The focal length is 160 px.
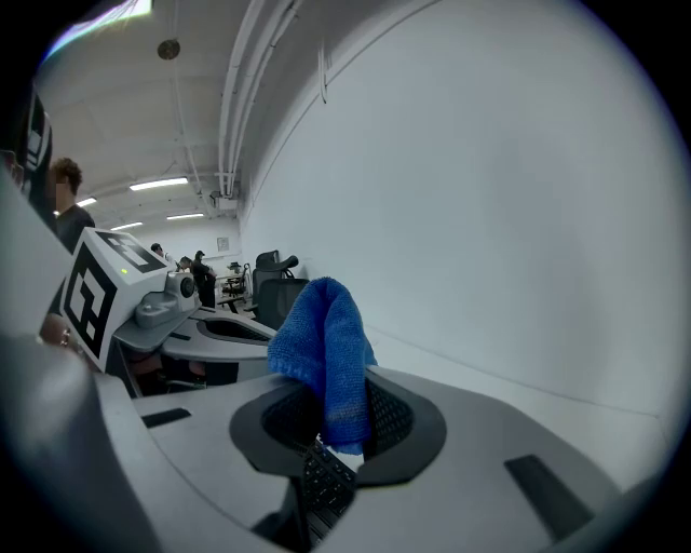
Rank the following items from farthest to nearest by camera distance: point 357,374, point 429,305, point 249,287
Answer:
point 249,287 > point 429,305 > point 357,374

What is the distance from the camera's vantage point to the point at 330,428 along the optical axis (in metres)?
0.071

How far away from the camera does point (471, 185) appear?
1.035 feet

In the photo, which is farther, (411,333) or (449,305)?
(411,333)

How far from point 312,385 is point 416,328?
1.707ft

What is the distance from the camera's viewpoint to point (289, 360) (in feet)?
0.272

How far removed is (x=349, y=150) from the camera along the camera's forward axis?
0.621 meters

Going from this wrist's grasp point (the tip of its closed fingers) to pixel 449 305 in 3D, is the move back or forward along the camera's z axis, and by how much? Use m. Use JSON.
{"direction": "forward", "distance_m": 0.307}

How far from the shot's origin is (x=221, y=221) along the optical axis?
421.3 centimetres

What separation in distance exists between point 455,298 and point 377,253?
0.316 meters

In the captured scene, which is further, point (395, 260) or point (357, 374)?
point (395, 260)

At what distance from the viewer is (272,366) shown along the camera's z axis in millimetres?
82

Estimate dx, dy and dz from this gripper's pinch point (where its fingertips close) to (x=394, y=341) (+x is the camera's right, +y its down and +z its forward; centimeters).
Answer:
(19.8, 16.1, 45.0)

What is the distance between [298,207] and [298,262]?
40.9 cm

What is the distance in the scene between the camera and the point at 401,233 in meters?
0.513

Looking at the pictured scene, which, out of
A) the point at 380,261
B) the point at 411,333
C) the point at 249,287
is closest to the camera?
the point at 411,333

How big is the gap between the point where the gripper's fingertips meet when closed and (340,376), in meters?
0.025

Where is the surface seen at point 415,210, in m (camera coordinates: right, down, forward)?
(0.227, -0.225, 0.458)

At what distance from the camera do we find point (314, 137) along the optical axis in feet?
2.658

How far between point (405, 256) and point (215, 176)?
4449 mm

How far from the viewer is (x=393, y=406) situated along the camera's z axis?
6.4cm

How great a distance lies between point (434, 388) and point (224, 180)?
3.812 metres

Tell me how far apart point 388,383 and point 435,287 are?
1.480ft

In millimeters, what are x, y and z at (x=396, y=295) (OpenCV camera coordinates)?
(196, 46, 566)

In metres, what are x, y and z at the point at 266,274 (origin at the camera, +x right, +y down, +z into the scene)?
(-0.696, -0.071, 1.422)

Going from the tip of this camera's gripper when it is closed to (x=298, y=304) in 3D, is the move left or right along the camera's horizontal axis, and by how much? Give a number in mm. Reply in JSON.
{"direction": "left", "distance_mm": 21}

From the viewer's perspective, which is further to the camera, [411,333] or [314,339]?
[411,333]
